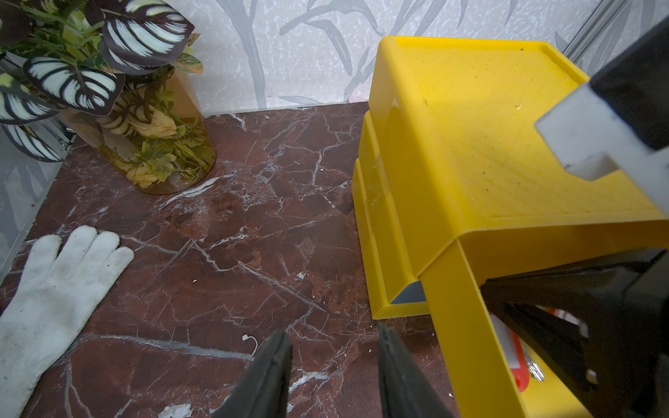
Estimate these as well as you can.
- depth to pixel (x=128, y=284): 0.31 metres
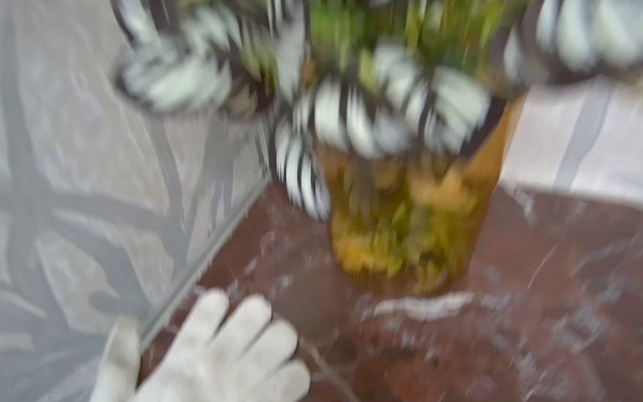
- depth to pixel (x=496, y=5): 0.16 metres
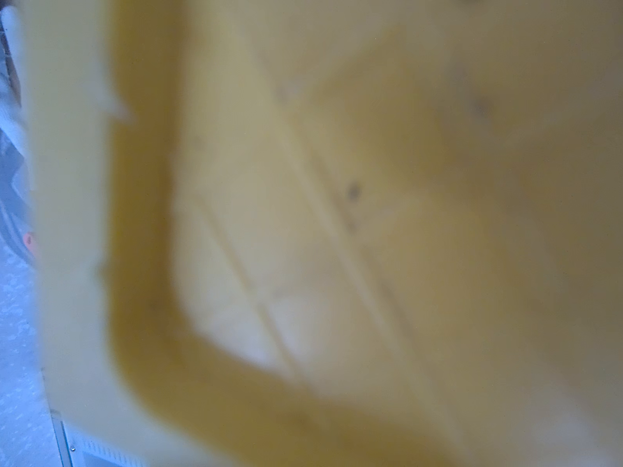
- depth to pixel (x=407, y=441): 0.06 metres
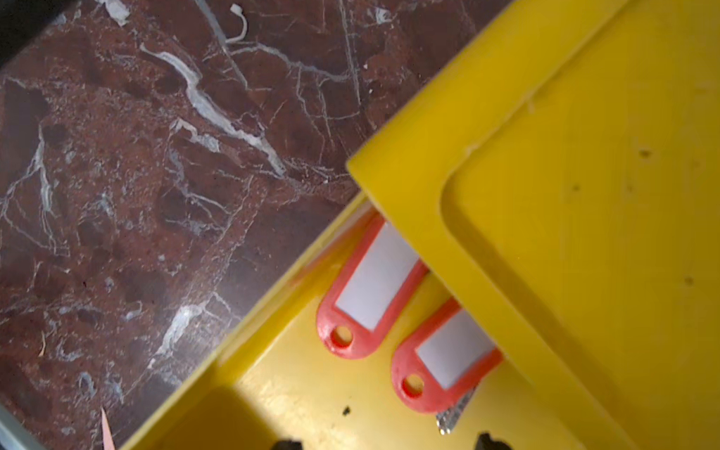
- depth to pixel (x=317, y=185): 0.31 metres
